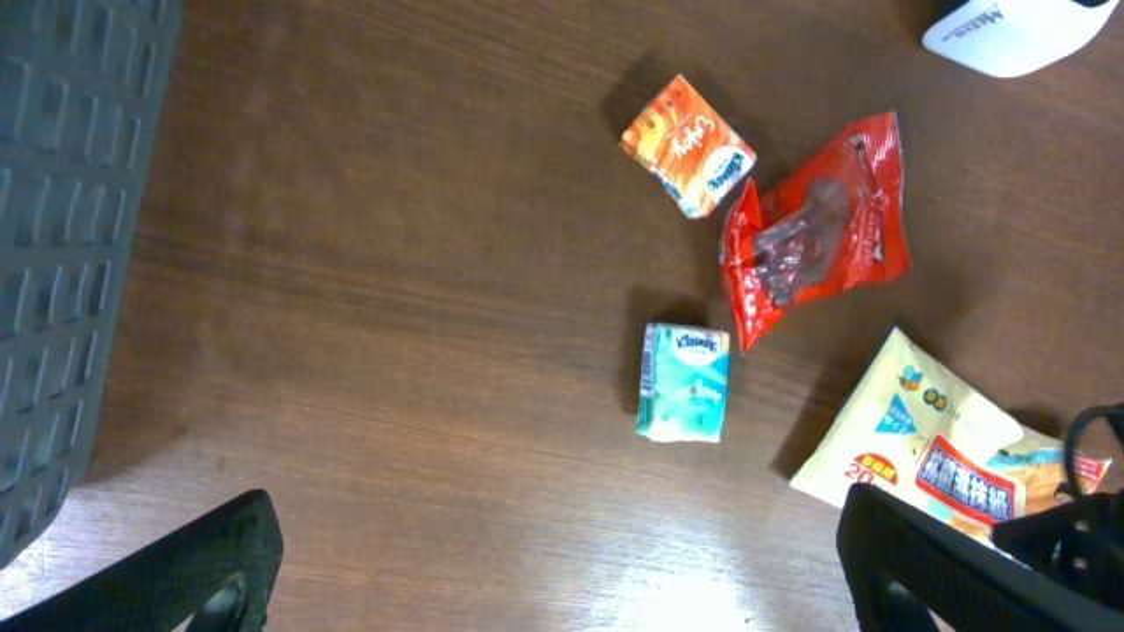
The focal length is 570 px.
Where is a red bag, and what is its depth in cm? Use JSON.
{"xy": [814, 237], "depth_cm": 36.3}
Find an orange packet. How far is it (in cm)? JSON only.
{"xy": [680, 141], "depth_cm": 35.1}
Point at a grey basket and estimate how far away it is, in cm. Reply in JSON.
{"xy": [88, 50], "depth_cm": 23.6}
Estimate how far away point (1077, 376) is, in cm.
46.6
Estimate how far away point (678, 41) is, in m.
0.375
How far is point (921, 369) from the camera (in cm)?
40.8
